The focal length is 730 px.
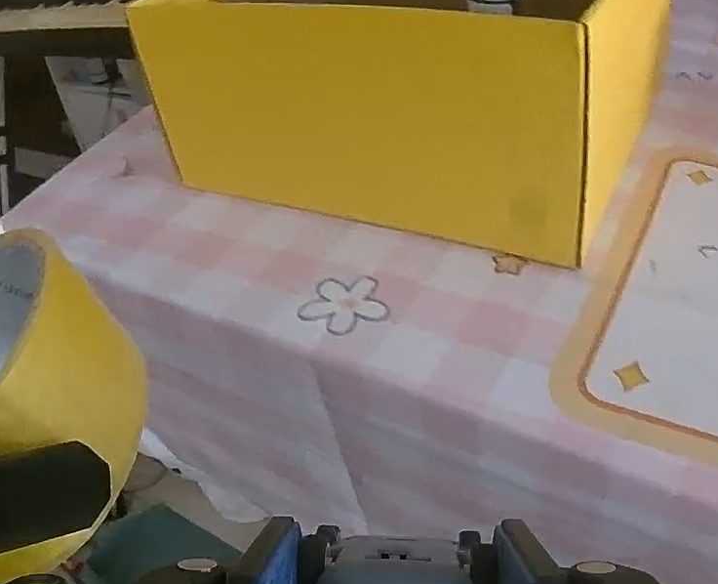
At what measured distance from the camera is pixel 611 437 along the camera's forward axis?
0.252 meters

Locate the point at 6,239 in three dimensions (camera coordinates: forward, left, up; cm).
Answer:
(18.3, 9.6, 1.6)

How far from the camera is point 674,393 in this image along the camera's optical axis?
0.262 metres

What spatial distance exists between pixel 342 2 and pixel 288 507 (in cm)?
35.9

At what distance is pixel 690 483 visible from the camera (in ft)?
0.758

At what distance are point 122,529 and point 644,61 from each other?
39.99 inches

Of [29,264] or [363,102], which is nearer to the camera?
[29,264]

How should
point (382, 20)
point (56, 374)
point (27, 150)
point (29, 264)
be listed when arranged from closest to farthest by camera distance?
point (56, 374), point (29, 264), point (382, 20), point (27, 150)

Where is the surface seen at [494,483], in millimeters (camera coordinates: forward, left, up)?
(287, -55, -78)

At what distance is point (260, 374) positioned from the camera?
1.110 feet

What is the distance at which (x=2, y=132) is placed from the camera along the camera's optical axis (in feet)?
4.246

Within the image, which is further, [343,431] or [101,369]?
[343,431]

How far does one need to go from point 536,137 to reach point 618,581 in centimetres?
22.5

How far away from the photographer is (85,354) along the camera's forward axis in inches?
5.92

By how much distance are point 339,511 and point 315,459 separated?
47 mm

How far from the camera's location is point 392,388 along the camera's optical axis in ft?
0.948

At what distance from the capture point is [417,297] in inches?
12.71

